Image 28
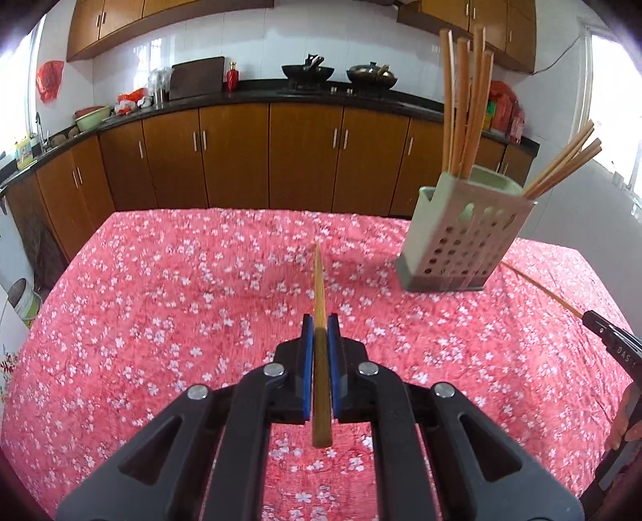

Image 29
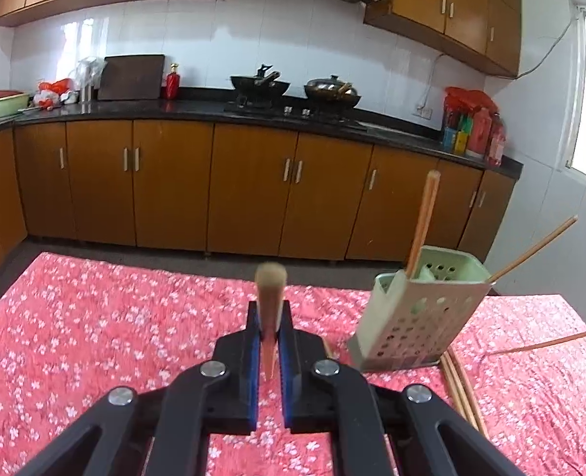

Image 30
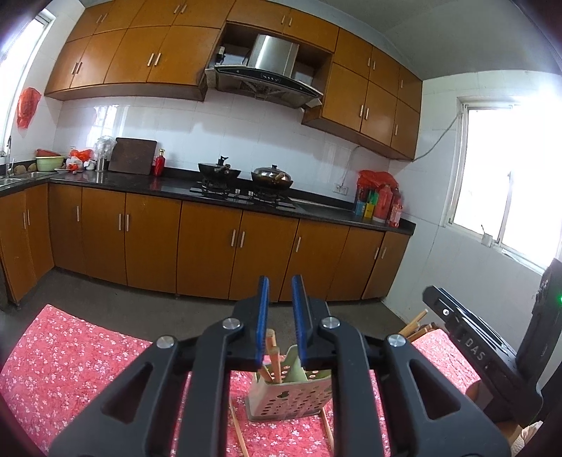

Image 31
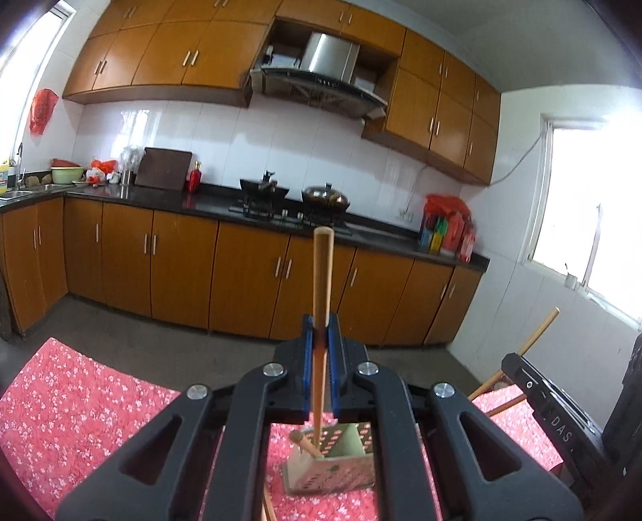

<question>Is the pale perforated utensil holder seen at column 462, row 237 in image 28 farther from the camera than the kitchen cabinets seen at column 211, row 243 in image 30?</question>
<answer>no</answer>
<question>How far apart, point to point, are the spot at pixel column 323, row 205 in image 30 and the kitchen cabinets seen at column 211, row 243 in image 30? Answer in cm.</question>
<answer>112.2</answer>
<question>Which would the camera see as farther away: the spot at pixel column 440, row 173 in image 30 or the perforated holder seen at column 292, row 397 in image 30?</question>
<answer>spot at pixel column 440, row 173 in image 30</answer>
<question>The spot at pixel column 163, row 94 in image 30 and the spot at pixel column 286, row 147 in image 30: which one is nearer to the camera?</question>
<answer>spot at pixel column 163, row 94 in image 30</answer>
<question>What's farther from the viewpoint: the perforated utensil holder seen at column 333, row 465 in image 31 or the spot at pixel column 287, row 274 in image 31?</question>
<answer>spot at pixel column 287, row 274 in image 31</answer>
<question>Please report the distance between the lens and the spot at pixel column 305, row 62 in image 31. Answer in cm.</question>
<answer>118.3</answer>
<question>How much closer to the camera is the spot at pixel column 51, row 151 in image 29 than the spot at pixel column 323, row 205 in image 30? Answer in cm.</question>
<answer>90.7</answer>
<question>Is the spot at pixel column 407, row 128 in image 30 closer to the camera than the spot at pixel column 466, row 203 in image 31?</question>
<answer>yes</answer>
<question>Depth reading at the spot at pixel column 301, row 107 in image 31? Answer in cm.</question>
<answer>154.8</answer>
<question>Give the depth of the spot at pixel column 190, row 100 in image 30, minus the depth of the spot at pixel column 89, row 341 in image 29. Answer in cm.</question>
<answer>118.5</answer>
